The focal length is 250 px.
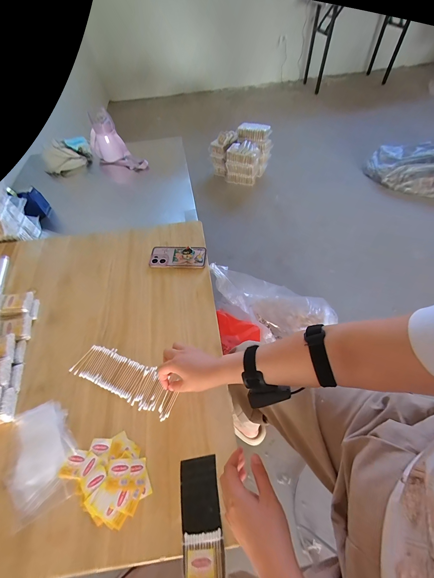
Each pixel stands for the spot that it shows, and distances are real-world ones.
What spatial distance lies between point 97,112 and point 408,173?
1.637 meters

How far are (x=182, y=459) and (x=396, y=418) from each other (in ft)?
1.201

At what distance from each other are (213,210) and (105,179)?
3.150 feet

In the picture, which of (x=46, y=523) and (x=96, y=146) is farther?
(x=96, y=146)

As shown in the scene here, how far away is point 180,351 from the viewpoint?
19.05 inches

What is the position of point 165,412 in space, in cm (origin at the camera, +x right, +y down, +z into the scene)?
(-10.3, 24.4, 49.1)

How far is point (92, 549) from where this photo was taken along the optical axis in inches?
15.19

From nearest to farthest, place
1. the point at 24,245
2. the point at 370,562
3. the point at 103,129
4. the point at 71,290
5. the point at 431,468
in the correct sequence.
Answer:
the point at 431,468 < the point at 370,562 < the point at 71,290 < the point at 24,245 < the point at 103,129

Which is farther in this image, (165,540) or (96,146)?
(96,146)

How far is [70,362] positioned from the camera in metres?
0.555

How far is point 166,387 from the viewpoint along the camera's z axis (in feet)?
1.612

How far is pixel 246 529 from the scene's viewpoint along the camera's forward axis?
0.307m

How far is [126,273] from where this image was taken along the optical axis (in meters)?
0.695

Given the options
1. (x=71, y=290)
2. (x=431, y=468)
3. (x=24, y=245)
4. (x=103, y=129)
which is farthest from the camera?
(x=103, y=129)

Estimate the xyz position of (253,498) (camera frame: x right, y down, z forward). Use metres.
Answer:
(0.049, 0.282, 0.333)

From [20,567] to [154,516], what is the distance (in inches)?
7.86

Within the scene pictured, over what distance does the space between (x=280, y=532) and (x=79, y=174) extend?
1.398 meters

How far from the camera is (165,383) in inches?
19.28

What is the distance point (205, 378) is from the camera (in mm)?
431

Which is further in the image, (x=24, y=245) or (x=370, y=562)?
(x=24, y=245)

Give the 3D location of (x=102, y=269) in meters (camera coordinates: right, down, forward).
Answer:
(-0.324, -0.055, 0.700)

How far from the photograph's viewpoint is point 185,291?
66.9cm

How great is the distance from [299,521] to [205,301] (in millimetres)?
726
